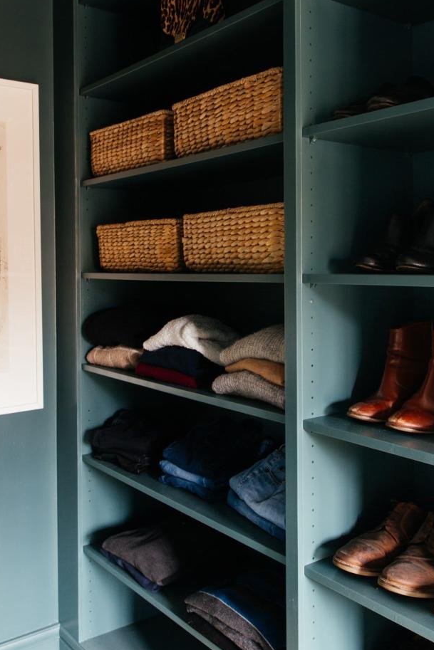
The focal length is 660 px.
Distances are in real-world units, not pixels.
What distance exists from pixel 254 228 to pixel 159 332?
1.80ft

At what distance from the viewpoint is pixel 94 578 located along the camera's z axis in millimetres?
2399

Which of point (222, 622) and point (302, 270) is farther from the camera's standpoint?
point (222, 622)

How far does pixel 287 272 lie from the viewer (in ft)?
4.61

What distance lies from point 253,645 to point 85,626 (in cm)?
95

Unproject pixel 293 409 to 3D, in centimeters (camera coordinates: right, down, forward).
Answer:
(16, 18, 142)

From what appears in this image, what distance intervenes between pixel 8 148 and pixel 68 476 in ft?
3.83

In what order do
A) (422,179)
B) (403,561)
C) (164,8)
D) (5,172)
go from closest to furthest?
1. (403,561)
2. (422,179)
3. (164,8)
4. (5,172)

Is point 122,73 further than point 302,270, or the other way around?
point 122,73

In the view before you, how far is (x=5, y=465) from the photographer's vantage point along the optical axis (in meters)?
2.35

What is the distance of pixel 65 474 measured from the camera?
2.41 m

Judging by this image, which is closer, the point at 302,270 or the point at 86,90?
the point at 302,270

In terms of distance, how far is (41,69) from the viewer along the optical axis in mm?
2315

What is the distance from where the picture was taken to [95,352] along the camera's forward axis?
7.42ft

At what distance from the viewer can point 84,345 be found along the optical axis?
230cm

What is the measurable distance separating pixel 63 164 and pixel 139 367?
0.80m

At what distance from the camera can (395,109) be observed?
1.19 m

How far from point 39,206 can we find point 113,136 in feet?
1.43

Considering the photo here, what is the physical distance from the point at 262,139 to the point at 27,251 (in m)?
1.16

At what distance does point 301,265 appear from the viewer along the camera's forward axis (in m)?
1.38

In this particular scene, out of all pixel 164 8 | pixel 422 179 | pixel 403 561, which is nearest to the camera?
pixel 403 561

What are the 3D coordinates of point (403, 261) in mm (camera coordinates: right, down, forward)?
(354, -122, 1256)

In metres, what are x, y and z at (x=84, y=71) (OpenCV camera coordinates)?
(-0.46, -0.87, 2.22)
